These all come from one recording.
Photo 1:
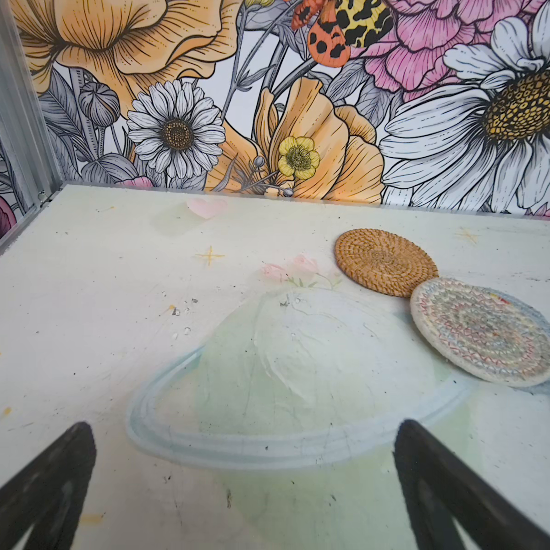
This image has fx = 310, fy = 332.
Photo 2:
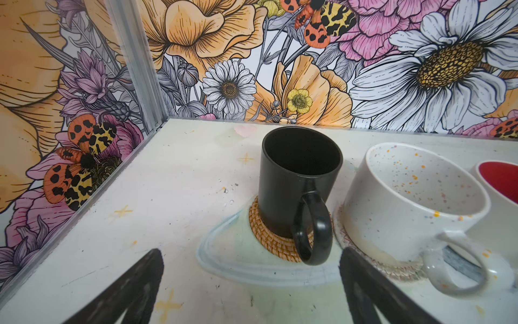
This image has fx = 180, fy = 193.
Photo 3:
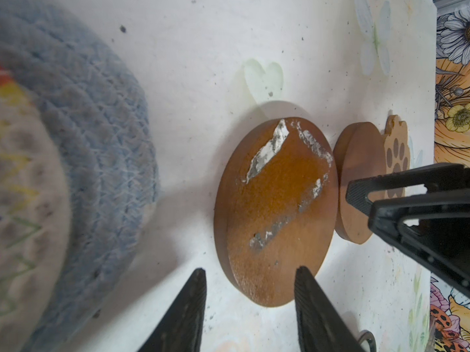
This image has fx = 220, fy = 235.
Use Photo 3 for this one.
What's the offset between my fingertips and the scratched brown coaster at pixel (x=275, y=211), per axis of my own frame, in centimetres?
Move 2 centimeters right, 0 centimeters up and 4 centimeters forward.

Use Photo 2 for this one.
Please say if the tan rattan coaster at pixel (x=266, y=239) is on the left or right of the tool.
I'm going with right.

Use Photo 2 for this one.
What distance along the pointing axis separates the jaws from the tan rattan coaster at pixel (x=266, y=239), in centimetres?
Around 9 centimeters forward.

